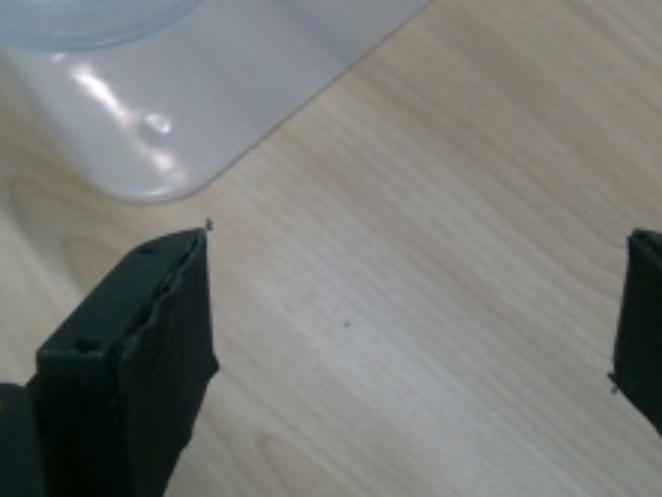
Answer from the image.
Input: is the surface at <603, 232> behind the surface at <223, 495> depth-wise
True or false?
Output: true
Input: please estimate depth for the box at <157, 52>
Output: roughly 23.7cm
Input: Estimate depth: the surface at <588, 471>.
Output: roughly 19.6cm
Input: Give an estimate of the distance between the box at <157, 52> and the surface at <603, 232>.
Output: roughly 17.2cm
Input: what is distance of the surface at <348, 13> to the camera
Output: roughly 24.8cm
